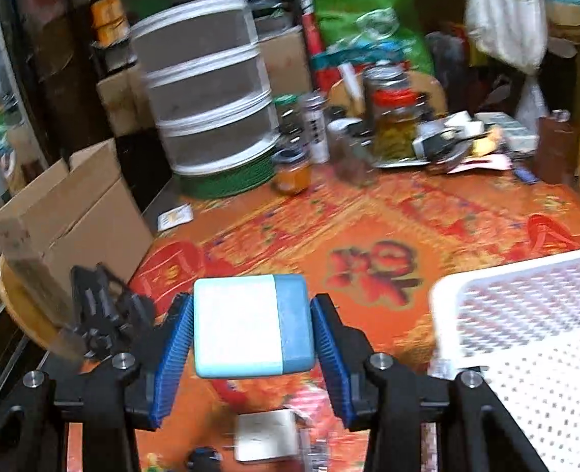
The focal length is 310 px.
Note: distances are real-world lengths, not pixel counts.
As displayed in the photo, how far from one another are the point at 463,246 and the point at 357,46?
83.2 cm

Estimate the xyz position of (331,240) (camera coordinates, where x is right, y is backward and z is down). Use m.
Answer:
(0.064, -0.475, 0.007)

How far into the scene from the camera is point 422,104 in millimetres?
640

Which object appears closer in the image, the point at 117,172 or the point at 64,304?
the point at 64,304

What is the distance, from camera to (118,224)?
44.6 centimetres

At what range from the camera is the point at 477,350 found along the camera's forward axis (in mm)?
259

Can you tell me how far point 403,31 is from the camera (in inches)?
34.40

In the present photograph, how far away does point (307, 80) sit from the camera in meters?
0.93

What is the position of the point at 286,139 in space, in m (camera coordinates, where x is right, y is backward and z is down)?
(-0.004, -0.593, -0.188)

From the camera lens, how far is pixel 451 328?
0.18 meters

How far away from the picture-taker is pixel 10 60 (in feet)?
1.63

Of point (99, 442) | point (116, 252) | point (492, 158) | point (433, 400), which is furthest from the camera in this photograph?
point (492, 158)

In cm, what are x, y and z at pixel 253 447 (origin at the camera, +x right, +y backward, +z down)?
(-2.5, -22.2, 18.2)

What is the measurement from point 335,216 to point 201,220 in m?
0.25

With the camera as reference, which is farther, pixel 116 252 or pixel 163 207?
pixel 163 207

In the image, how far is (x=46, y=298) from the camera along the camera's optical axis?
0.34 meters

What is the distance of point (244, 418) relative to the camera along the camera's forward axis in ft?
0.81

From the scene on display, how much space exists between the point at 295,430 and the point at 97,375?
0.22 metres

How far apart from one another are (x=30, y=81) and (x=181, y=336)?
39.58 inches

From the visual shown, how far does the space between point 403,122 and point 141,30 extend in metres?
0.53

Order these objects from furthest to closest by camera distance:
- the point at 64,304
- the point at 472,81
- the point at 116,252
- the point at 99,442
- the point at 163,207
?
1. the point at 472,81
2. the point at 163,207
3. the point at 116,252
4. the point at 64,304
5. the point at 99,442

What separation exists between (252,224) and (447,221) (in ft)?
1.09

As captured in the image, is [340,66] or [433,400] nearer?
[433,400]
